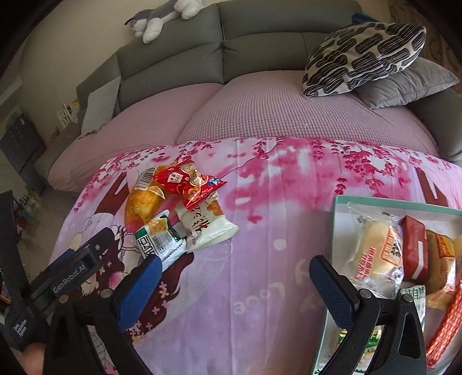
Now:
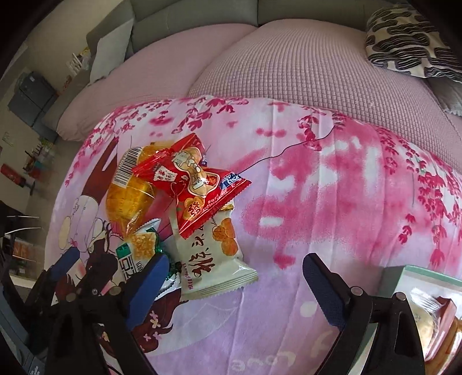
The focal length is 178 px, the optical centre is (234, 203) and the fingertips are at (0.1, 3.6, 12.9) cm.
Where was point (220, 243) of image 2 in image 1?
[212, 211]
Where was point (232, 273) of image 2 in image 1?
[222, 226]
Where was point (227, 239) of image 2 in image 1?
[216, 208]
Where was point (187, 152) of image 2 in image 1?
[188, 164]
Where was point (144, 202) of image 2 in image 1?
[158, 200]
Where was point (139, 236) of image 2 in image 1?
[154, 221]
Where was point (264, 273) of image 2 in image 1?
[243, 228]
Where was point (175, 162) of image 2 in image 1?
[182, 169]
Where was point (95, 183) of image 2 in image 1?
[108, 203]
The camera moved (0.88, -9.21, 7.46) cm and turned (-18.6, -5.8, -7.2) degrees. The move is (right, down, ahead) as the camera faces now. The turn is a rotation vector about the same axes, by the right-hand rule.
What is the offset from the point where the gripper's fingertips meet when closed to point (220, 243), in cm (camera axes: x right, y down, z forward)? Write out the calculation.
In image 1: (212, 211)
Lens distortion: small
Corrected for the turn = (212, 211) rotated by (18.6, 5.8, 7.2) degrees = (233, 150)
Shift in y = 150 - 243 = -93 px
Pixels from centre = 150 - 203 = -53 px
Depth = (focal length * move down - pixels from centre * move ahead) / shift = (178 * (-9.21) - (-53) * 7.46) / (-93) = (-1639.38 - (-395.38)) / (-93) = -1244 / (-93) = 13.4 cm
Right of the camera = (x - centre x) * depth / focal length = (220 - 234) * 13.4 / 178 = -1.1 cm
Down from the camera = (y - centre y) * depth / focal length = (243 - 203) * 13.4 / 178 = 3.0 cm
Offset = (right, down, depth) - fingertips = (-1.1, 3.0, 13.4) - (0.1, 3.6, 12.9) = (-1.2, -0.6, 0.5) cm
Between the fingers? maybe
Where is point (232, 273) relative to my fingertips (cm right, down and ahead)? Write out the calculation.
In image 1: (222, 226)
Lens distortion: small
Corrected for the turn = (222, 226) rotated by (18.6, 5.8, 7.2) degrees = (241, 167)
Shift in y = 167 - 273 = -106 px
Pixels from centre = 167 - 203 = -36 px
Depth = (focal length * move down - pixels from centre * move ahead) / shift = (178 * (-9.21) - (-36) * 7.46) / (-106) = (-1639.38 - (-268.56)) / (-106) = -1370.82 / (-106) = 12.9 cm
Right of the camera ~ -0.2 cm
Down from the camera ~ 5.3 cm
Offset = (right, down, depth) - fingertips = (-0.2, 5.3, 12.9) - (0.1, 3.6, 12.9) = (-0.3, 1.7, 0.0) cm
Between the fingers? maybe
